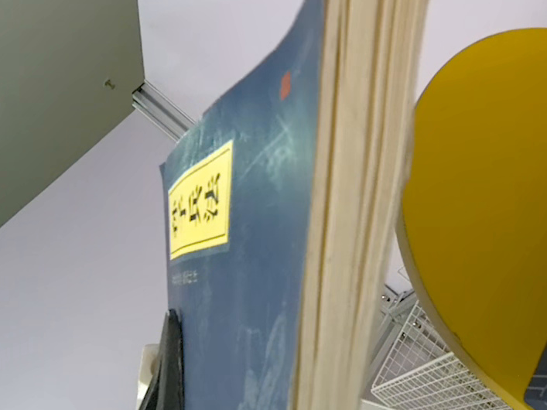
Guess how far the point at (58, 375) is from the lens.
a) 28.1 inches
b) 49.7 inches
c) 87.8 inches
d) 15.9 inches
a)
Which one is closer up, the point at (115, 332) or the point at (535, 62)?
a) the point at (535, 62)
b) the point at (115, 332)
a)
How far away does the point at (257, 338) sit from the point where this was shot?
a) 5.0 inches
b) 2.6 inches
a)
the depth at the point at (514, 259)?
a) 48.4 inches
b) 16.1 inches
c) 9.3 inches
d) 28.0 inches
c)
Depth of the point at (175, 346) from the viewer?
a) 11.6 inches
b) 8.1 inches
b)
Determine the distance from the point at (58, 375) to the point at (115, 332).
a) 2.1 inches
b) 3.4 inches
b)
